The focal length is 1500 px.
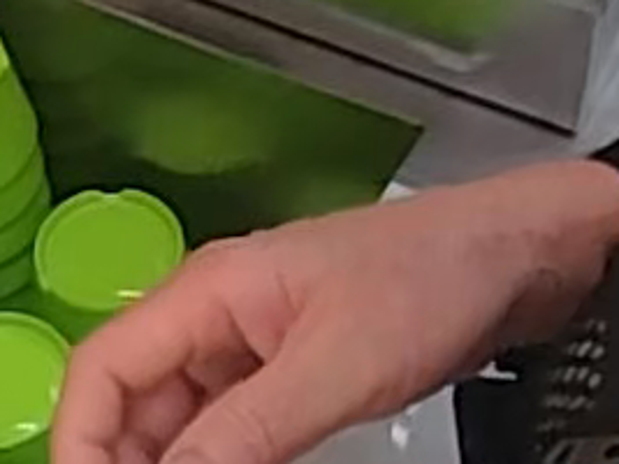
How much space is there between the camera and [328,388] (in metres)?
0.38

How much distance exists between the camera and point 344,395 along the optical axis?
0.38 m

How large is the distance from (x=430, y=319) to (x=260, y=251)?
48 mm

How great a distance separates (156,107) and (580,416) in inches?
25.19

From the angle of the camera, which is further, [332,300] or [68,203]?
[68,203]

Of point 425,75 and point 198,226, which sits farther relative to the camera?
point 198,226

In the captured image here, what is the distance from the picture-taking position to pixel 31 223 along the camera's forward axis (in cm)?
93.1

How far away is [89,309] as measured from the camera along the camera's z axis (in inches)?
34.39

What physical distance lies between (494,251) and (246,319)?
0.07 meters

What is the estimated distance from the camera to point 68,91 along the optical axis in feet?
3.06

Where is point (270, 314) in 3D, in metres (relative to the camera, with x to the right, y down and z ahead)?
(-0.010, 0.021, 0.392)

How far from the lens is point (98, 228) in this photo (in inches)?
35.90

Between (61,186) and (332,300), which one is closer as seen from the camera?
(332,300)

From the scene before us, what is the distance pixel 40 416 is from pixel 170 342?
479 mm

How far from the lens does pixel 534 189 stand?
423 millimetres

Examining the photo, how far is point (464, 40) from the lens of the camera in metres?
0.99

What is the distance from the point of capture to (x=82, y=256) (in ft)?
2.95

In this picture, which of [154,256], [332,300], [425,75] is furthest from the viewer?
[154,256]

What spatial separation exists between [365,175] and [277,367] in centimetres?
53.7

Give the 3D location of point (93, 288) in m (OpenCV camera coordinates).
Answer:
(-0.128, 0.034, 0.886)

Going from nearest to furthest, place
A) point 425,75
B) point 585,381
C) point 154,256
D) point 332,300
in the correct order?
point 585,381 < point 332,300 < point 425,75 < point 154,256

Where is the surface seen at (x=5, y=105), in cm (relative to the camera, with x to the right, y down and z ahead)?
(-18.0, -7.5, 87.6)
